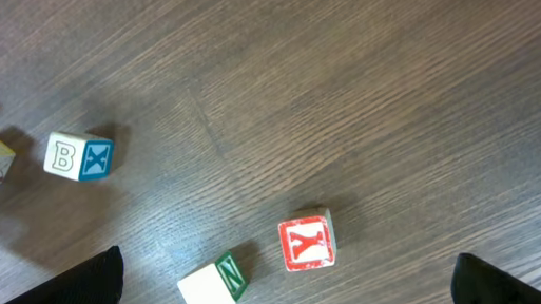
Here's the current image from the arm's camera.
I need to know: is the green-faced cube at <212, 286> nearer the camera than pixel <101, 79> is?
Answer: yes
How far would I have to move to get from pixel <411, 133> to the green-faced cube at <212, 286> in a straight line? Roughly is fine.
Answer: approximately 16 cm
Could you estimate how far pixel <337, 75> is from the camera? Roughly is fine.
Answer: approximately 23 cm
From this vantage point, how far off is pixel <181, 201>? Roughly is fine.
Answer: approximately 26 cm
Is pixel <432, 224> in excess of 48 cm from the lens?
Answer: no
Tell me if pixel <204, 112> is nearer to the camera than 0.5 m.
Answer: yes
